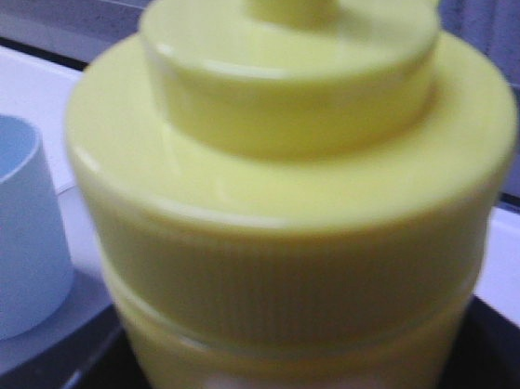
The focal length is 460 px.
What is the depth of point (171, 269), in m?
0.053
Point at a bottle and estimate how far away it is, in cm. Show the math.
Location: (290, 151)
Endpoints: (80, 184), (500, 184)
Size in the image = 500 - 80 = 420 px
Actual size ≈ 5.2 cm
Depth = focal length * actual size / size in the image = 460 * 5.2 / 420 = 5.7 cm
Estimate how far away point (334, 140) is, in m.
0.055
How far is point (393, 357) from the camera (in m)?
0.064
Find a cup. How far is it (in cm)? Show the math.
Location: (35, 265)
Endpoints: (36, 129), (36, 324)
Size in the image = 324 - 129 = 195 px
Actual size ≈ 9.0 cm
Depth = focal length * actual size / size in the image = 460 * 9.0 / 195 = 21.2 cm
